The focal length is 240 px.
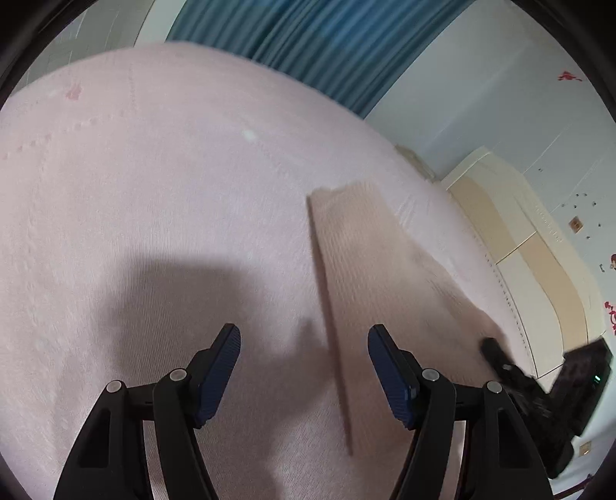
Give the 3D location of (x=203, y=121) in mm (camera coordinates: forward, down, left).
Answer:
(283, -216, 152)

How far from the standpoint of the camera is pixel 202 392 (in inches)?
2.51

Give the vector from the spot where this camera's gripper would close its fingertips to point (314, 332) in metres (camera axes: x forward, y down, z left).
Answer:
(0.058, 0.019, -0.008)

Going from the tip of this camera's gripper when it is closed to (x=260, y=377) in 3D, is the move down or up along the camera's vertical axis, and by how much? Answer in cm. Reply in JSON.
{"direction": "down", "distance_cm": 3.9}

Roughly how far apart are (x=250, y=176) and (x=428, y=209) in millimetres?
686

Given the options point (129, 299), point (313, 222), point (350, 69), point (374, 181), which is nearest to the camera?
point (129, 299)

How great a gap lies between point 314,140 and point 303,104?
33.8 centimetres

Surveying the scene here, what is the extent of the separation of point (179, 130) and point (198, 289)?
0.231 metres

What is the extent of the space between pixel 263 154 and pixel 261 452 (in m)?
0.341

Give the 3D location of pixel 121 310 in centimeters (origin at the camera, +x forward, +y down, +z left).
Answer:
(11.2, 2.8, 11.4)

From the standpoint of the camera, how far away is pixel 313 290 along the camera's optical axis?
216 mm

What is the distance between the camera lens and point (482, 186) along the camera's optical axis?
1297 mm

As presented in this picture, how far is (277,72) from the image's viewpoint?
0.956 meters

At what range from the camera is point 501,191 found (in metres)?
1.154

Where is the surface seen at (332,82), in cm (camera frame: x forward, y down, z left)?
(150.5, -150.0, -22.9)

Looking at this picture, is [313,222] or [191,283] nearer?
[191,283]

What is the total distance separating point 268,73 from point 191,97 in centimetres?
75.5

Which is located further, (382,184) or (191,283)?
(382,184)

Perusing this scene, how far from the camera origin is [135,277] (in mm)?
130

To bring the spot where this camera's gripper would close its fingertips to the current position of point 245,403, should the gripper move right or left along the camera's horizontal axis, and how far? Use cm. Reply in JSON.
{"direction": "left", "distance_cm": 3.7}

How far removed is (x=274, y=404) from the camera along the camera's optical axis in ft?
0.448

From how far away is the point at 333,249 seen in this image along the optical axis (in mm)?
238

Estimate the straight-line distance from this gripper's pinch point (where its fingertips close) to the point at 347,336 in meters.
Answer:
0.075

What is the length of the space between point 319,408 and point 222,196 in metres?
0.207

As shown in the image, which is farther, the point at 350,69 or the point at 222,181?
the point at 350,69

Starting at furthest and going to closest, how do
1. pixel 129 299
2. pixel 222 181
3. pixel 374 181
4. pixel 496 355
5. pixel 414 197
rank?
pixel 414 197 → pixel 374 181 → pixel 222 181 → pixel 496 355 → pixel 129 299

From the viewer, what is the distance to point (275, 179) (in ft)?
0.947
